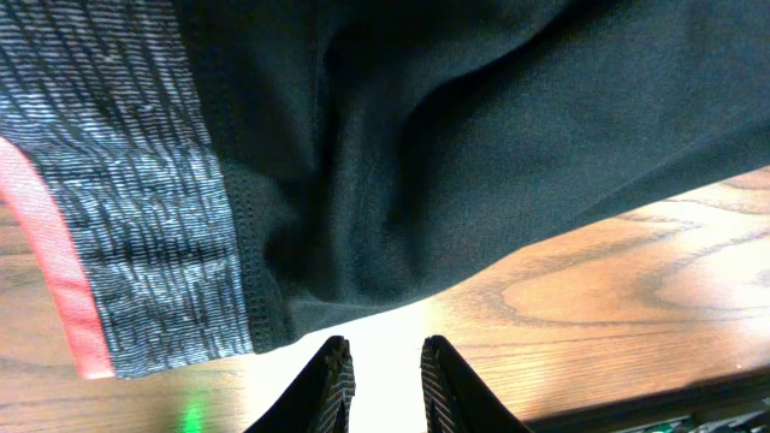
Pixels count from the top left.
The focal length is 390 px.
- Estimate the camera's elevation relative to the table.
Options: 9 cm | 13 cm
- 9 cm
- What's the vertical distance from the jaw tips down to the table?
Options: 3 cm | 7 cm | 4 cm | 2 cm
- 4 cm
